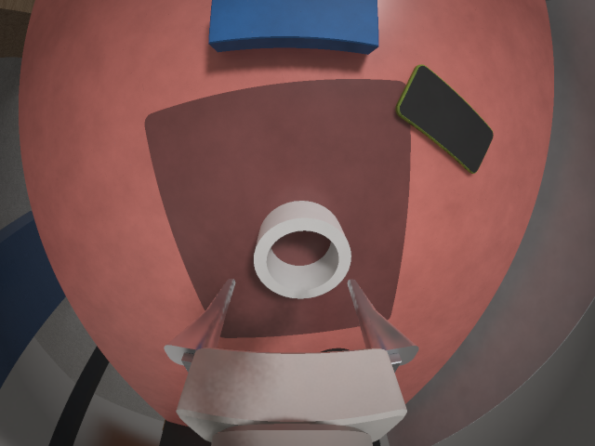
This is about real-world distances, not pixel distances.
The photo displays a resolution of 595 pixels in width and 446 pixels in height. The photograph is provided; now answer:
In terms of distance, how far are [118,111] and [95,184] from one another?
111 mm

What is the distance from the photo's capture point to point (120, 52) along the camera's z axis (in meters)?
0.17

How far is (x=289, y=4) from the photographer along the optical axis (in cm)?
14.3

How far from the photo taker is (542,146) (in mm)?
228

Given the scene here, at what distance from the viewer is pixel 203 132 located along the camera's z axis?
22.2cm

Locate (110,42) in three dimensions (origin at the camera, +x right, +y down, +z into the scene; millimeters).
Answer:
(-234, -226, 156)

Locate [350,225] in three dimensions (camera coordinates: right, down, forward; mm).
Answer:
(65, 3, 276)

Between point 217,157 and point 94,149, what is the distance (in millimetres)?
187

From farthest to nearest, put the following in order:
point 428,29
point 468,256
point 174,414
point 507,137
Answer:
point 174,414 > point 468,256 > point 507,137 > point 428,29

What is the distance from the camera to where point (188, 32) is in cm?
17.1

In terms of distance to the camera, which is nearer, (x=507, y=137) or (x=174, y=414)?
(x=507, y=137)

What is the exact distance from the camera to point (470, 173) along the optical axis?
0.811 feet

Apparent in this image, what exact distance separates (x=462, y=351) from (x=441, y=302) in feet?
1.12

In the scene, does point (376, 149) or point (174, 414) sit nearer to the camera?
point (376, 149)

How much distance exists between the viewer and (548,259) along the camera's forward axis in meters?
0.27

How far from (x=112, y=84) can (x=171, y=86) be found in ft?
0.30

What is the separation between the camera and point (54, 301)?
95.1 centimetres

